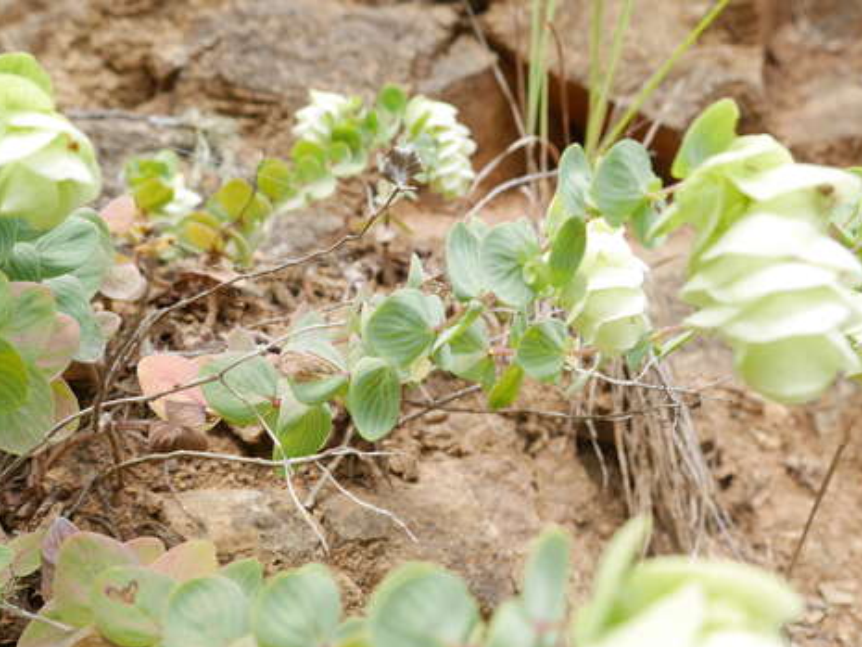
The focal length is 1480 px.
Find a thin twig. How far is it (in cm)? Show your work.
Pixel: (820, 495)
Edge pixels: (786, 577), (853, 416)
Size in pixels = sqrt((853 - 786)^2 + (577 - 416)^2) = 174 px
Actual size ≈ 4.9 cm
Depth = focal length * actual size / size in pixels = 1480 * 4.9 / 174 = 41.7 cm
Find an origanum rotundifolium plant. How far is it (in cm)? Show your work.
Pixel: (301, 178)
Edge pixels: (123, 227), (464, 126)
Size in pixels = sqrt((464 - 123)^2 + (227 - 126)^2) = 356 px
Actual size ≈ 11.7 cm
Depth = focal length * actual size / size in pixels = 1480 * 11.7 / 356 = 48.6 cm
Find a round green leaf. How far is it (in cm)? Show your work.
Pixel: (547, 579)
Edge pixels: (544, 625), (551, 529)
Size in pixels = sqrt((551 - 544)^2 + (625 - 529)^2) = 96 px
Actual size ≈ 1.6 cm
Depth = focal length * actual size / size in pixels = 1480 * 1.6 / 96 = 24.7 cm
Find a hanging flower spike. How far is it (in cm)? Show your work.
Pixel: (770, 260)
Edge pixels: (718, 104), (814, 397)
Size in pixels = sqrt((814 - 718)^2 + (397 - 104)^2) = 308 px
Actual size ≈ 5.7 cm
Depth = focal length * actual size / size in pixels = 1480 * 5.7 / 308 = 27.4 cm
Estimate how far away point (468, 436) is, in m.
0.460
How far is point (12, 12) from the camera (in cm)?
62.7
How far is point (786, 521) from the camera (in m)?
0.514
